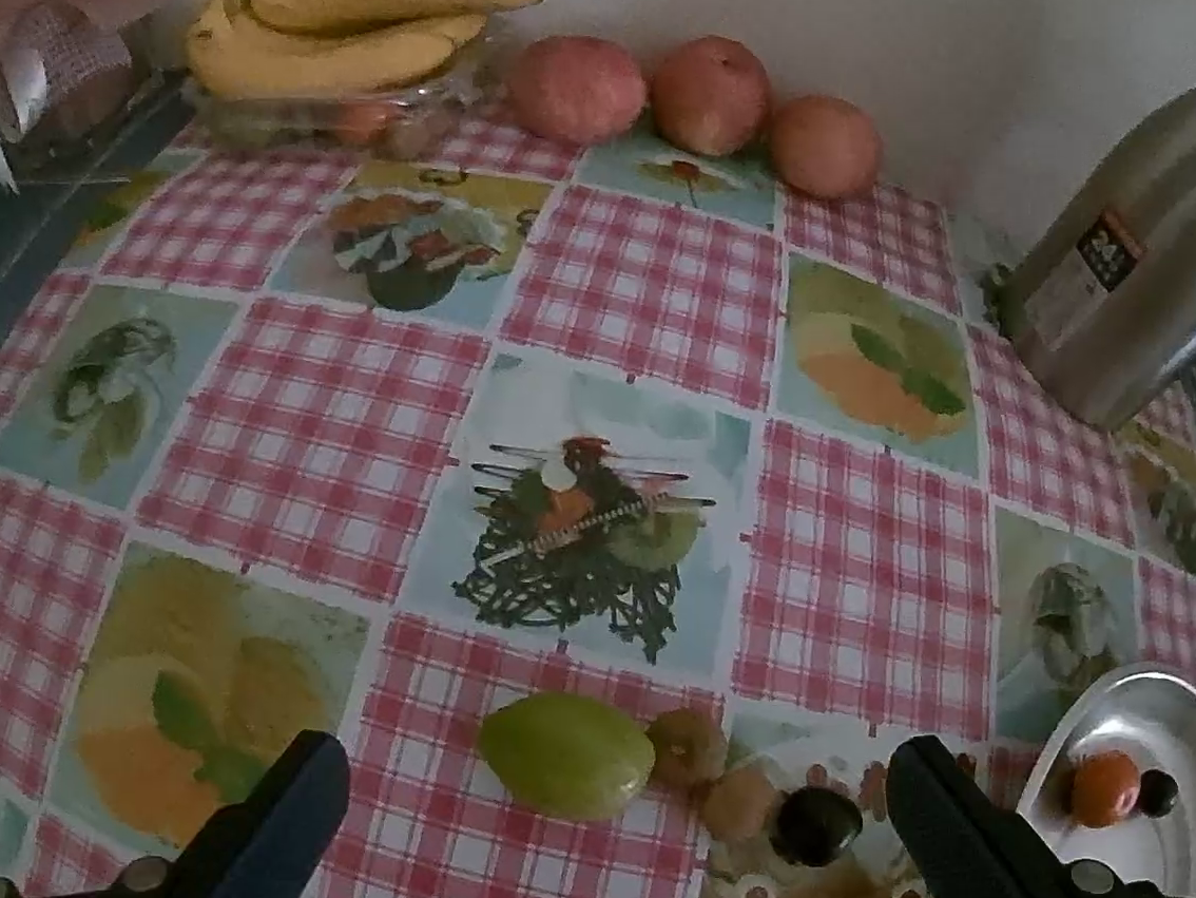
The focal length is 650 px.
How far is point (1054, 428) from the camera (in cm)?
30.7
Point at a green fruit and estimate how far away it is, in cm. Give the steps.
Location: (562, 752)
Edges: (478, 733), (647, 776)
Apparent span = √((647 − 478)² + (776 − 733)²) = 174 px
Physical span ≈ 5.2 cm
Distance = focal length × physical span ÷ apparent span = 650 × 5.2 ÷ 174 = 19.4 cm
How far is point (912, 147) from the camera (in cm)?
34.8
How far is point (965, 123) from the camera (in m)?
0.320
